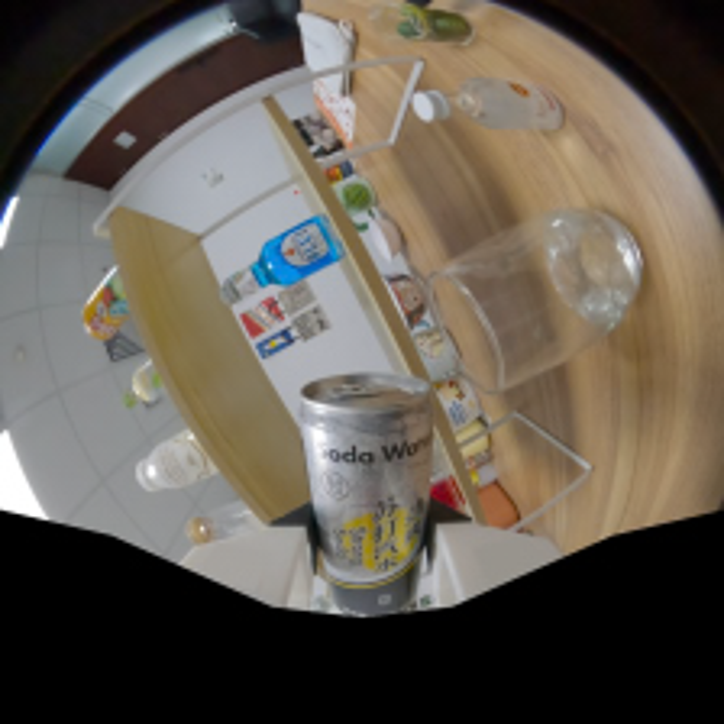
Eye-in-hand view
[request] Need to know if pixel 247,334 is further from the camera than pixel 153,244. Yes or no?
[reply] yes
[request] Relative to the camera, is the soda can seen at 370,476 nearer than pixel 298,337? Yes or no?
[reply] yes
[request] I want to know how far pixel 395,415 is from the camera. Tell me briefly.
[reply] About 82 millimeters from the camera.
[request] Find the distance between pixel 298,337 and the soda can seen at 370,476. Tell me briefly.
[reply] Around 1997 millimeters, point to point.
